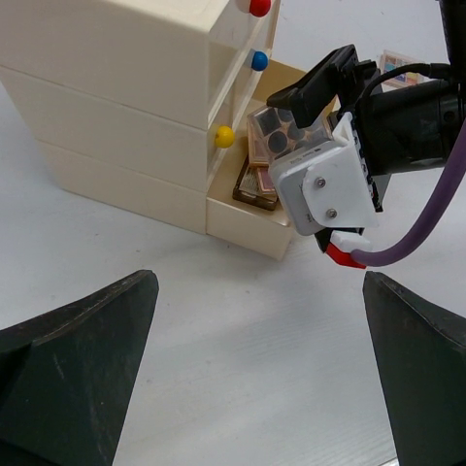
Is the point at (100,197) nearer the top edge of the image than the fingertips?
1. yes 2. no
1. yes
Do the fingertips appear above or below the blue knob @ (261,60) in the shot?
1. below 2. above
1. below
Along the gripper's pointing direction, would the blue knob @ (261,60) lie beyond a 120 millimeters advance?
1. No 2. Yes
2. Yes
